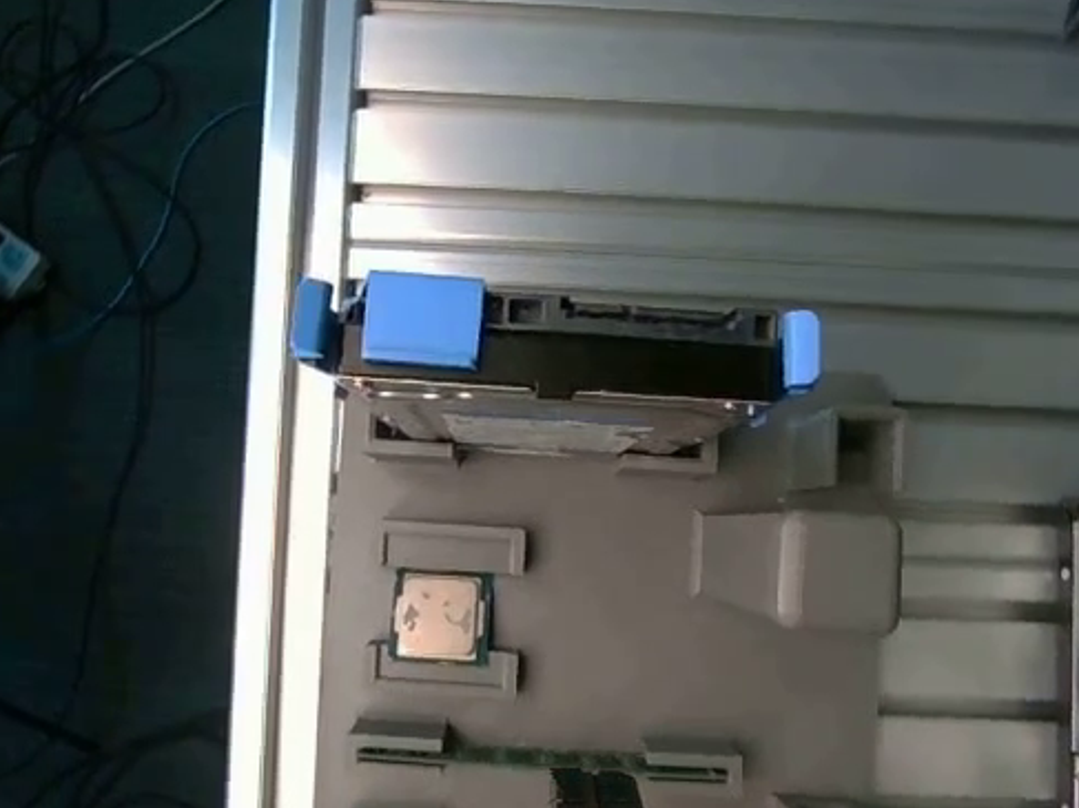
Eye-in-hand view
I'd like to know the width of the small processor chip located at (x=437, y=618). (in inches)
1.4 inches.
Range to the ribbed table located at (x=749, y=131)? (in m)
0.360 meters.
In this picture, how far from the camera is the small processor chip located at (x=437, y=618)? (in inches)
13.2 inches.
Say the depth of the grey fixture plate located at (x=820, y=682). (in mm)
346 millimeters.
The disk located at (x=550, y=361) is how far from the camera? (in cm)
20.0 centimeters.
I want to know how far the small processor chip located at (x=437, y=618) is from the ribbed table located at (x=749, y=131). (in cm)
23.5 centimeters.
